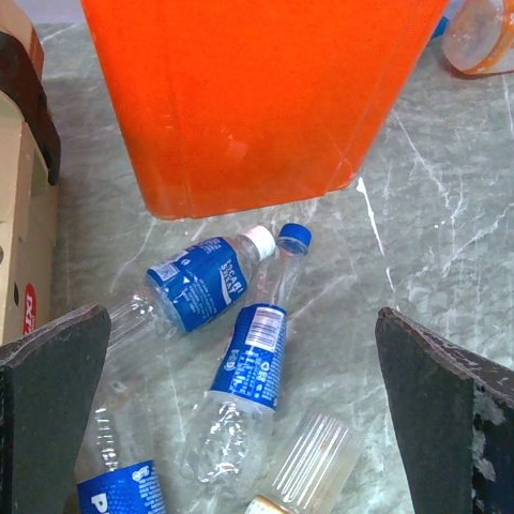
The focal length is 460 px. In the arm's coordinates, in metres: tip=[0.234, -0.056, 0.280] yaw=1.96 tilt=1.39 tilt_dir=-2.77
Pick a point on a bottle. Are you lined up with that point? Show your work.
Bottle: at (231, 427)
Spot straight below the gripper: (219, 426)
Error right in the image ~ 0.008 m
Error up in the image ~ -0.001 m
Image right, in the arm's axes = (cos(yaw), sin(yaw)) = (cos(1.96), sin(1.96)) = (-0.379, 0.925)
Image up, in the arm's axes = (-sin(yaw), cos(yaw)) = (-0.925, -0.379)
Move = error right * image right + error up * image up = 0.008 * (-0.379, 0.925) + (-0.001) * (-0.925, -0.379) = (-0.002, 0.008) m
Goal = tip + move = (0.234, -0.056) + (-0.002, 0.008) = (0.232, -0.048) m
Length of the move = sqrt((-0.002)**2 + 0.008**2) = 0.008 m
Lined up (within 0.02 m)? 0.008 < 0.02, so yes
